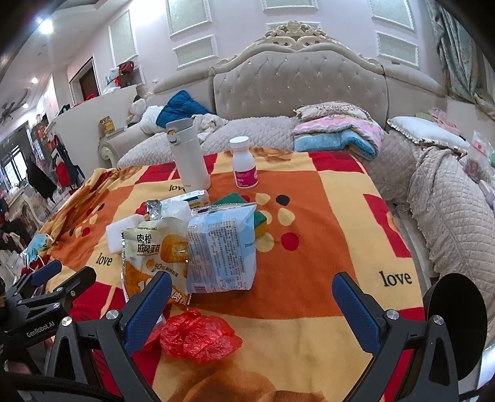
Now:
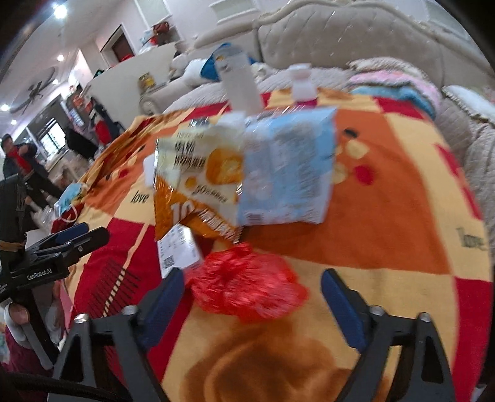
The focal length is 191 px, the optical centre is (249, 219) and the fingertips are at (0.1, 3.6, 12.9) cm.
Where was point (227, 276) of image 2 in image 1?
[184, 333]
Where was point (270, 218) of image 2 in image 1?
[211, 288]
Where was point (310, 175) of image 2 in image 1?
[236, 258]
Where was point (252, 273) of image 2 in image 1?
[200, 331]
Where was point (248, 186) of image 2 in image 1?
[192, 265]
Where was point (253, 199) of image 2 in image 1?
[197, 275]
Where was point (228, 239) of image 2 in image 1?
[182, 304]
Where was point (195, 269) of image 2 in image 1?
[160, 328]
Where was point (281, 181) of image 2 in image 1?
[216, 263]
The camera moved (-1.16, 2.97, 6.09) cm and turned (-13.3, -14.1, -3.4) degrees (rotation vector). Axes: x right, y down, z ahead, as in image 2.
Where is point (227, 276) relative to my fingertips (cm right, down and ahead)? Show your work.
Same point in image 1: (184, 333)
Lens distortion: too large to triangulate
Estimated depth ≈ 12.4 cm
Right of the camera = (x - centre x) × depth / focal length = (227 - 249) × 12.4 / 191 = -1.4 cm
Down from the camera = (y - centre y) × depth / focal length = (276 - 219) × 12.4 / 191 = 3.7 cm
From the fingertips = (right, down, depth) - fingertips = (-1.4, 3.7, 12.4) - (0.1, 3.6, 12.9) = (-1.5, 0.1, -0.5) cm
If I closed now, would that point be between the fingertips? yes
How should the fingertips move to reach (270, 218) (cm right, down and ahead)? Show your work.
Same point in image 1: (211, 288)
Lens distortion: too large to triangulate
Estimated depth ≈ 16.6 cm
Right of the camera = (x - centre x) × depth / focal length = (270 - 249) × 16.6 / 191 = 1.8 cm
Down from the camera = (y - centre y) × depth / focal length = (218 - 219) × 16.6 / 191 = -0.1 cm
From the fingertips = (right, down, depth) - fingertips = (1.8, -0.1, 16.6) - (0.1, 3.6, 12.9) = (1.7, -3.7, 3.7) cm
If I closed now, would that point be between the fingertips? no
